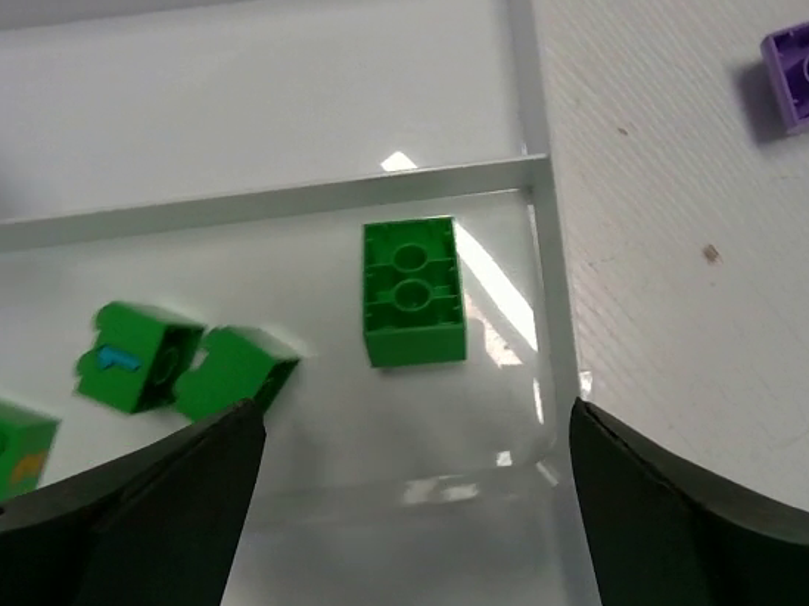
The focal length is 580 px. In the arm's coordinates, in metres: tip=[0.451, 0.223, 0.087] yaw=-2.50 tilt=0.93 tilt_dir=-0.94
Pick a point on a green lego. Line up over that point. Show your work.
Green lego: pixel (414, 320)
Spot straight below the gripper: (420, 404)
Error right in the image ≈ -0.002 m
Error up in the image ≈ 0.028 m
Image right, in the arm's axes = (cos(yaw), sin(yaw)) = (cos(-2.50), sin(-2.50)) = (-0.801, -0.598)
Image up, in the arm's axes = (-sin(yaw), cos(yaw)) = (0.598, -0.801)
Move = error right · image right + error up · image up = -0.002 · (-0.801, -0.598) + 0.028 · (0.598, -0.801) = (0.018, -0.021) m
Target = tip + move = (0.451, 0.223) + (0.018, -0.021) = (0.469, 0.202) m
Distance to move = √(0.018² + (-0.021)²) = 0.028 m
Lined up before moving (within 0.02 m)? 0.028 ≥ 0.02, so no
